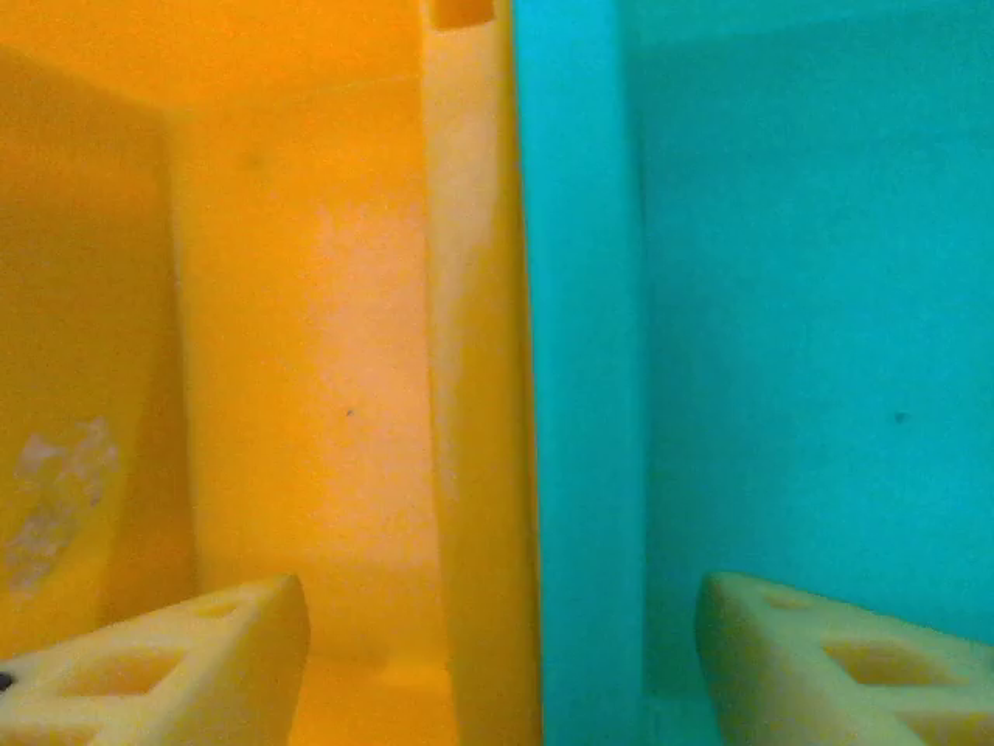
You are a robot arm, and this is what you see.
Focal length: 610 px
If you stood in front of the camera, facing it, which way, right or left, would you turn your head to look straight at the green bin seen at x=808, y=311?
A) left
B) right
A
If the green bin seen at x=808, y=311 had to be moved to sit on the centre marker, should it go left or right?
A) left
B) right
A
